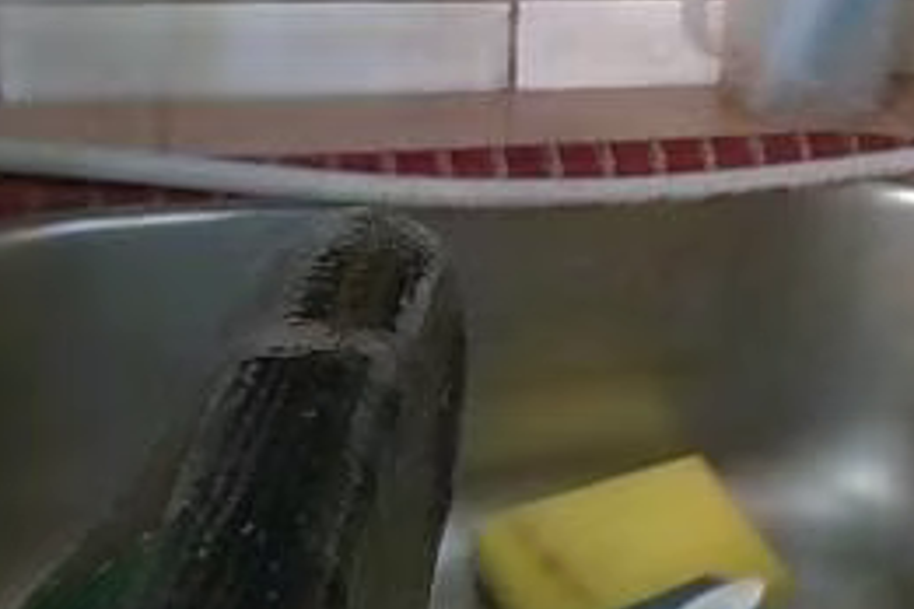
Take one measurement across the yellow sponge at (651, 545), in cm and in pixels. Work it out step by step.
True span ≈ 9.9 cm
Opposite edges: (478, 572), (758, 529)
Span in the image = √((758 − 478)² + (572 − 529)²) = 283 px
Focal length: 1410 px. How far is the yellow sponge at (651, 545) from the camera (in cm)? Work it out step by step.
Depth = focal length × true span / span in the image = 1410 × 9.9 / 283 = 49.3 cm
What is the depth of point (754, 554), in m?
0.487
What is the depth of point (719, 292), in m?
0.504
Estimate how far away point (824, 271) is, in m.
0.511
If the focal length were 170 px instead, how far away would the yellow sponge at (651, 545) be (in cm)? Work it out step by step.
Depth = focal length × true span / span in the image = 170 × 9.9 / 283 = 5.9 cm
